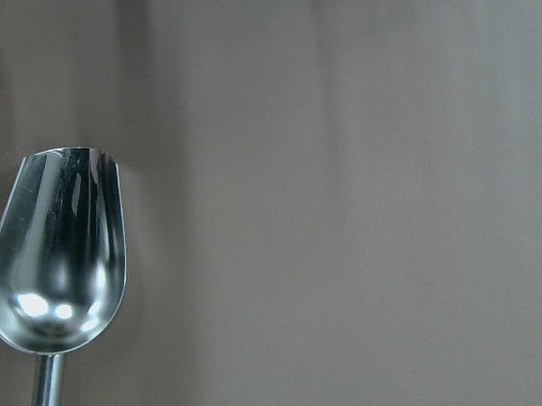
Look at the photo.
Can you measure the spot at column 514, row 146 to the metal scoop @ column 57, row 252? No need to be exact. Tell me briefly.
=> Looks like 34 cm.
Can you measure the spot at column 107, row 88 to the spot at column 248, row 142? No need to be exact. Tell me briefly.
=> Looks like 11 cm.
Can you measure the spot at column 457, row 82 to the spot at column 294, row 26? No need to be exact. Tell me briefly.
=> Looks like 13 cm.
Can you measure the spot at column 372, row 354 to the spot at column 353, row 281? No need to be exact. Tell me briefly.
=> Looks like 6 cm.
